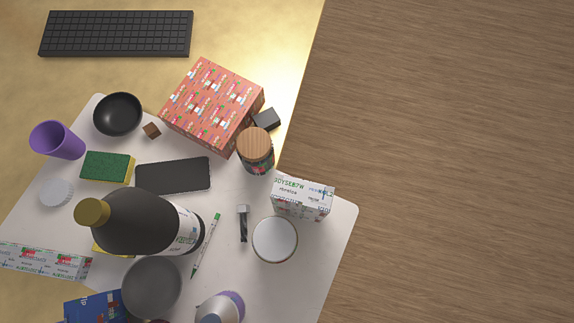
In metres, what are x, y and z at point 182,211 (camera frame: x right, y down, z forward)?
(-0.173, 0.082, 0.509)

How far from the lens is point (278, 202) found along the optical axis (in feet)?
1.630

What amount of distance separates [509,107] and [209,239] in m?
1.658

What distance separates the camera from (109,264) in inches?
23.77

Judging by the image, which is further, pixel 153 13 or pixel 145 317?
pixel 153 13

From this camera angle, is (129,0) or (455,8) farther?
(455,8)

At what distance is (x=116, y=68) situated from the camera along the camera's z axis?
28.90 inches

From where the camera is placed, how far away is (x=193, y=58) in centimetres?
74.1

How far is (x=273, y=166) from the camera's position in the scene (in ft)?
2.131

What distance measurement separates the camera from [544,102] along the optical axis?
157.4 cm

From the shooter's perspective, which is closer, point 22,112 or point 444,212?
point 22,112

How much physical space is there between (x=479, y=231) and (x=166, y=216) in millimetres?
1432

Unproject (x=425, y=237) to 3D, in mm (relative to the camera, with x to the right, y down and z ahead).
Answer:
(622, 340, 1380)

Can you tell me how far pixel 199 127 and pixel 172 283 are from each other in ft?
1.002

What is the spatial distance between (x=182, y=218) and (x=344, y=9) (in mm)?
1648

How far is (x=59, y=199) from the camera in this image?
62.5 centimetres

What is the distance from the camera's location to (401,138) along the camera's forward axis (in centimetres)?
151.9
